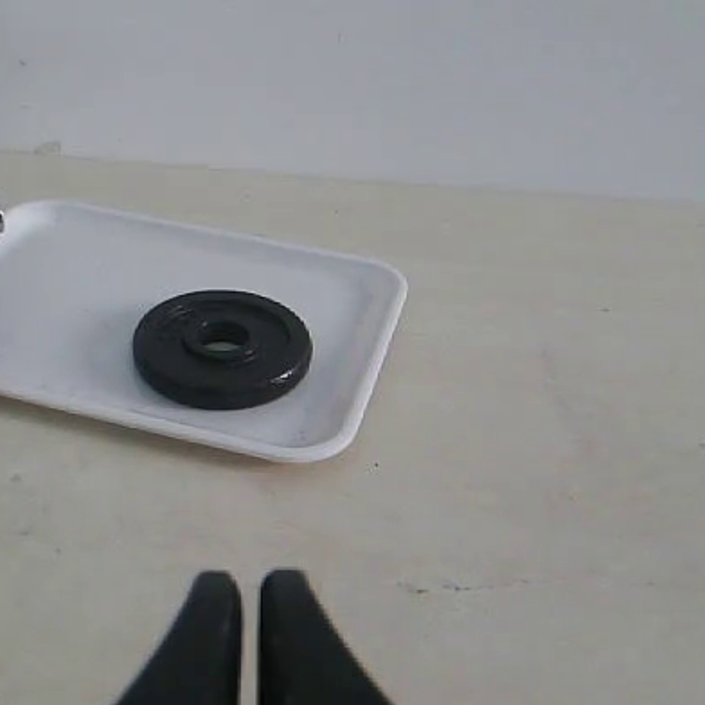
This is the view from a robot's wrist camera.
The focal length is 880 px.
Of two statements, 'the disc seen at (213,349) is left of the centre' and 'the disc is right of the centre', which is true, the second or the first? the first
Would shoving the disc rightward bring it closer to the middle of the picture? yes
